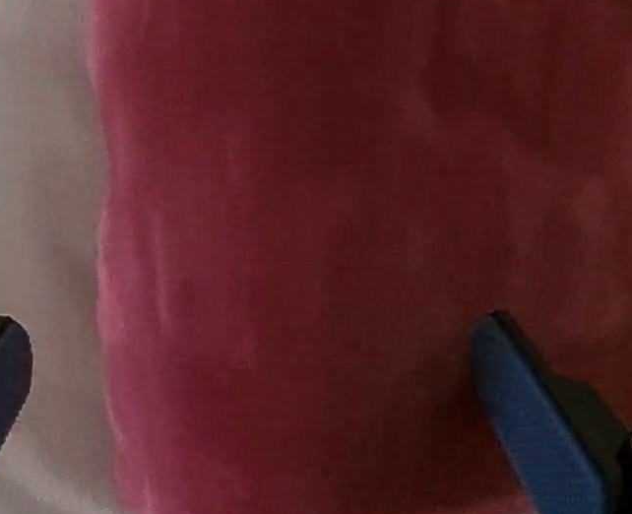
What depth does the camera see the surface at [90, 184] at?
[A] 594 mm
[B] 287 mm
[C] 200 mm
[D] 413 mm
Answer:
C
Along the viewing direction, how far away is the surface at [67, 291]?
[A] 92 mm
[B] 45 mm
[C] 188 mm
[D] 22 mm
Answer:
C
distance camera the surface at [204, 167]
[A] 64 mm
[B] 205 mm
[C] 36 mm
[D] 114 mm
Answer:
D
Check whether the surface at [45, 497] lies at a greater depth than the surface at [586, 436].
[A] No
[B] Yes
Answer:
B
